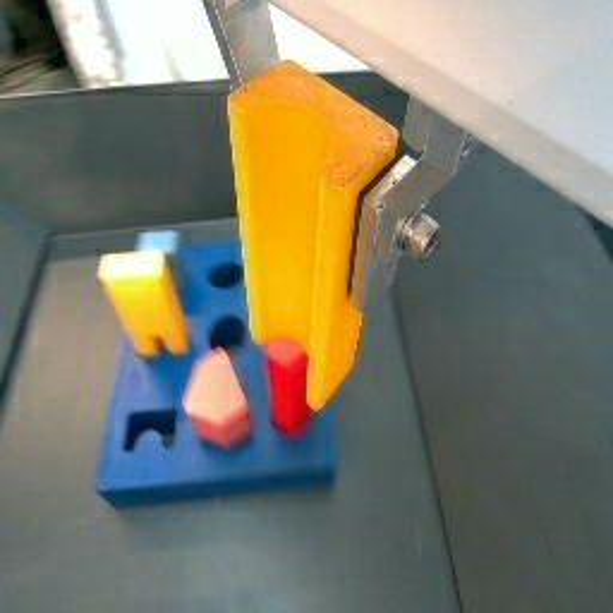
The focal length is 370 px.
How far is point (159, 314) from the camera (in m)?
0.368
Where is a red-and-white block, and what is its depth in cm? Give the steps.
Pixel: (216, 405)
Opposite edges: (186, 412), (240, 391)
Apparent size = sqrt((240 - 186)^2 + (412 - 391)^2) = 58 px
Physical size: about 4.8 cm
Depth = focal length * physical size / apparent size = 370 * 4.8 / 58 = 30.6 cm
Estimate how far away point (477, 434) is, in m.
0.367
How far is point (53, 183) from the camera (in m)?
0.515
